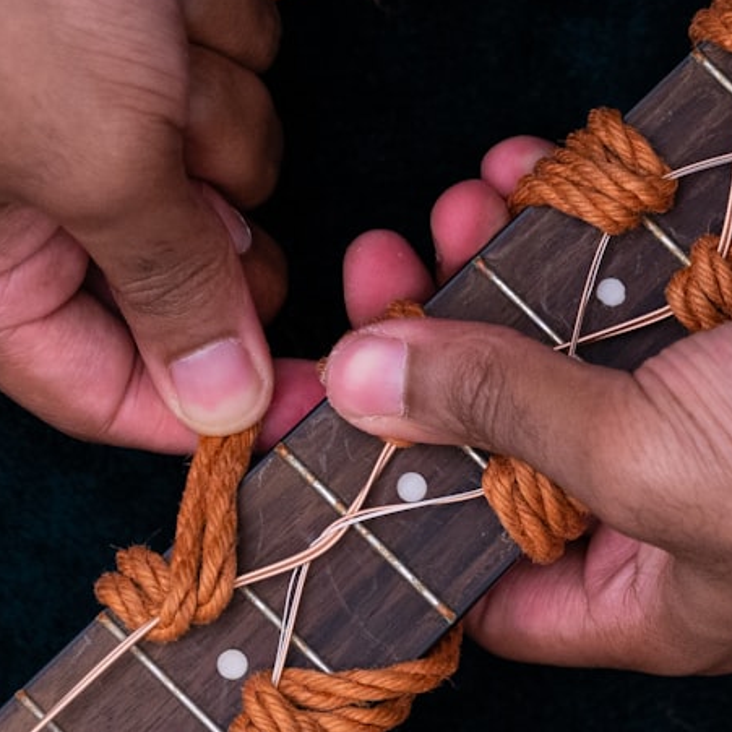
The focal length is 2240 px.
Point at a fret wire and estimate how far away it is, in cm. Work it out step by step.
Pixel: (369, 538)
Edges: (278, 443), (453, 622)
Size in the image = sqrt((453 - 278)**2 + (622 - 443)**2) = 250 px
Actual size ~ 4.6 cm
Depth = focal length * actual size / size in the image = 2240 * 4.6 / 250 = 41.2 cm
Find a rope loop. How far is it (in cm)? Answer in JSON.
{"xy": [328, 718], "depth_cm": 41.0}
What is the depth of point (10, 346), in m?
0.433
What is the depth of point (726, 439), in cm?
38.1
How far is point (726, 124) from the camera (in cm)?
41.9
